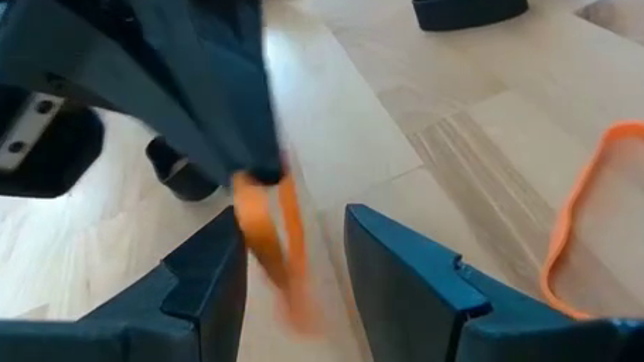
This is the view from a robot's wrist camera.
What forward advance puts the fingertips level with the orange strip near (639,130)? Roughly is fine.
About 4 cm along the axis.
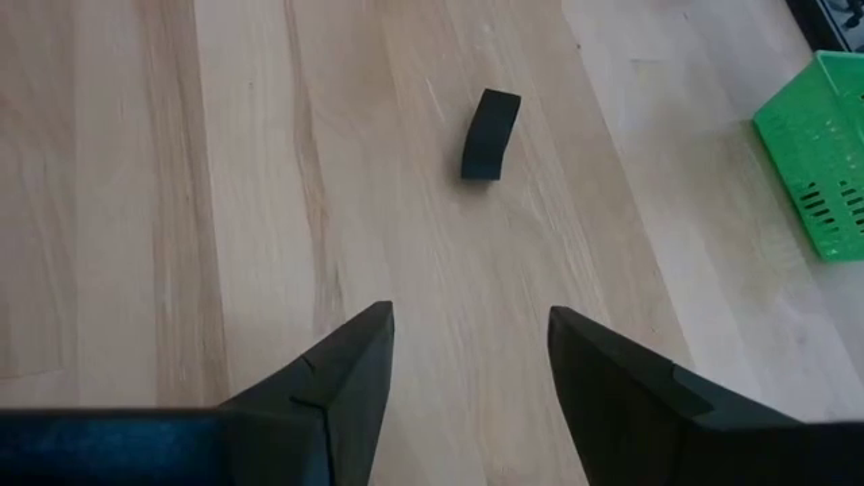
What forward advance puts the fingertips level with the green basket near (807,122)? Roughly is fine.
About 22 cm along the axis.
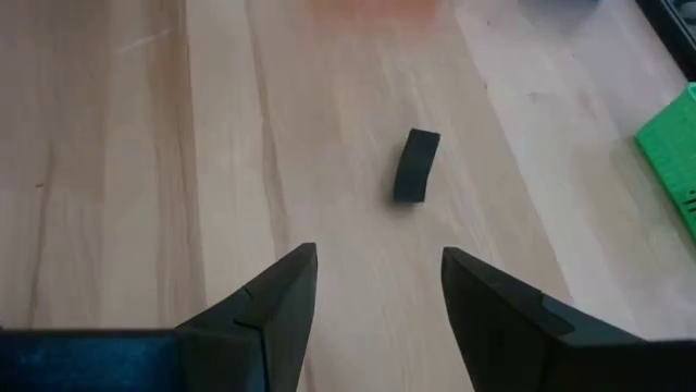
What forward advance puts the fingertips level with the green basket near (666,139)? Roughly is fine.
About 21 cm along the axis.
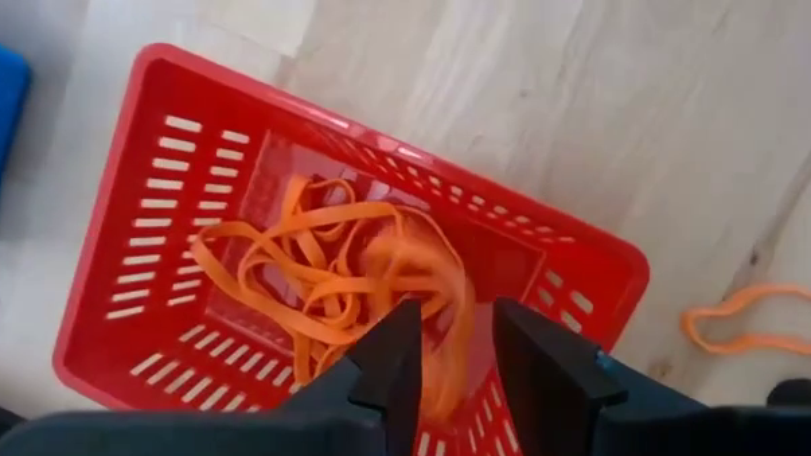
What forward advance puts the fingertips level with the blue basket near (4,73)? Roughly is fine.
About 9 cm along the axis.
